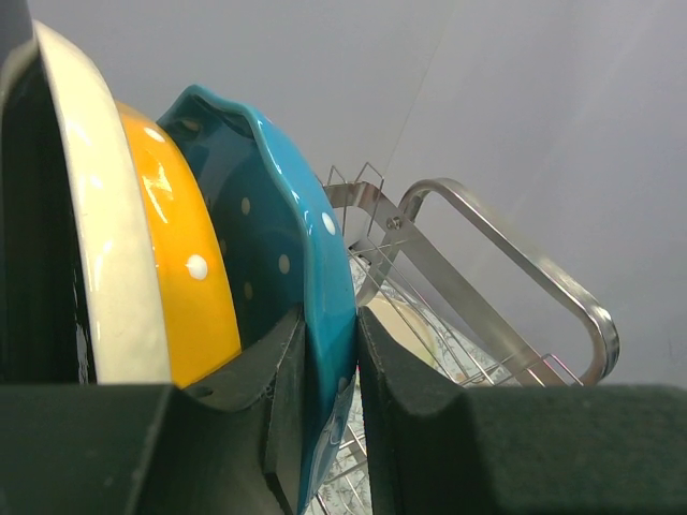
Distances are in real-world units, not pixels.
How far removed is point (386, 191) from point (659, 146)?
435 millimetres

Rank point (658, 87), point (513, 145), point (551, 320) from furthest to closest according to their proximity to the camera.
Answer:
point (551, 320) > point (513, 145) > point (658, 87)

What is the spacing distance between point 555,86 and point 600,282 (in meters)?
0.302

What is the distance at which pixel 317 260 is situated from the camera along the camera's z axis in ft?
0.405

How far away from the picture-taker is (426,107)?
2.363ft

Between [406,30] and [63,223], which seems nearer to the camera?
[63,223]

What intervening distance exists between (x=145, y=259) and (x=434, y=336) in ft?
2.410

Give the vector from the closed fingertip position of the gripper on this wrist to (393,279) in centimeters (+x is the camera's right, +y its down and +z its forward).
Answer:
(12.2, 1.9, 72.6)

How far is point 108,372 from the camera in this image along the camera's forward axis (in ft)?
0.289

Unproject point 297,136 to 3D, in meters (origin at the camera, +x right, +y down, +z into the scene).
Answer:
(-0.050, -0.168, 0.566)

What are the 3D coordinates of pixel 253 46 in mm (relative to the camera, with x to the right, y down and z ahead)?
(-84, -221, 431)

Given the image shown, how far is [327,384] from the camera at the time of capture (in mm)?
124

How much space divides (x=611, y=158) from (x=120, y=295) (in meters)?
0.665

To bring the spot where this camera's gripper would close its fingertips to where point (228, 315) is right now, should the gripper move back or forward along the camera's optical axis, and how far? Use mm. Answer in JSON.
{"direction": "back", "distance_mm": 30}

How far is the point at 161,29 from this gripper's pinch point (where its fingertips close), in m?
0.327

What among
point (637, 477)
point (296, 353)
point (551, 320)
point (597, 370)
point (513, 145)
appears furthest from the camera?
point (551, 320)

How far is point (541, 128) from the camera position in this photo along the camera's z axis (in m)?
0.620

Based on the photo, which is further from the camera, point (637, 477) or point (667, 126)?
point (667, 126)

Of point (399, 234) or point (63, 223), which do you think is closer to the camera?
point (63, 223)

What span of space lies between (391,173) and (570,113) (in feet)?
1.049

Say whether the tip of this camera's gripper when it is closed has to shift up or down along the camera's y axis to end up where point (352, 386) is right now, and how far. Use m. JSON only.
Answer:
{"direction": "down", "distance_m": 0.022}

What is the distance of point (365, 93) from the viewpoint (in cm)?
61.8

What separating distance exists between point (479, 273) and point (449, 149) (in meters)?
0.229

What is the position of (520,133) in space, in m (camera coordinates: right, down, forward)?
(0.283, -0.196, 0.640)

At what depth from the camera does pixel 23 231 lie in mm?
106

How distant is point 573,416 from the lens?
0.104 ft

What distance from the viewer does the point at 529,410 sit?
0.105 feet
